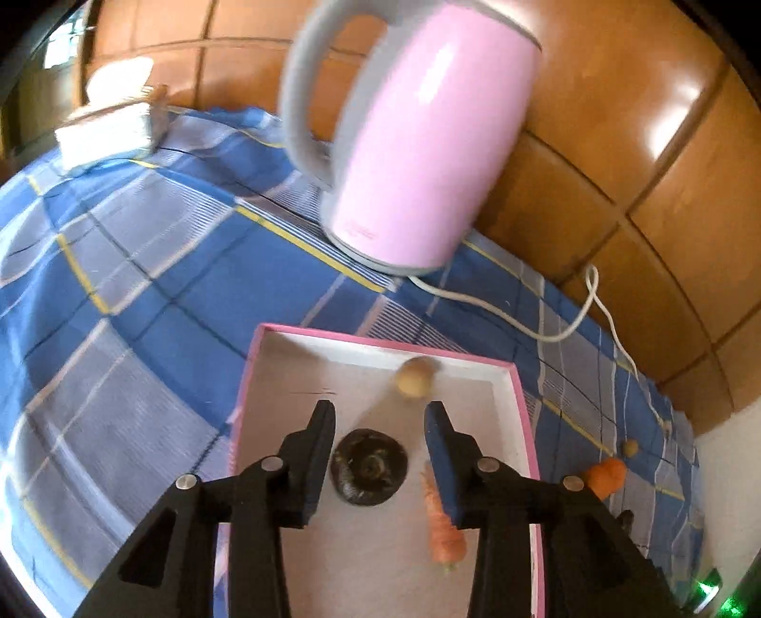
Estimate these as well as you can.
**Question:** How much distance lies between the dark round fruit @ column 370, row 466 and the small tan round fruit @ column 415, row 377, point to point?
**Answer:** approx. 6.9 cm

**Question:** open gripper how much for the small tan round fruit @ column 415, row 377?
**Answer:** approx. 2.6 cm

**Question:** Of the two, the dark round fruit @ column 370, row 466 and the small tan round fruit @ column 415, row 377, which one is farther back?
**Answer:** the small tan round fruit

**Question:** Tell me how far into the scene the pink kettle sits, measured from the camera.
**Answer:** approx. 16.7 cm

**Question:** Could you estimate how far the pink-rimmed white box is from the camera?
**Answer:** approx. 18.4 cm

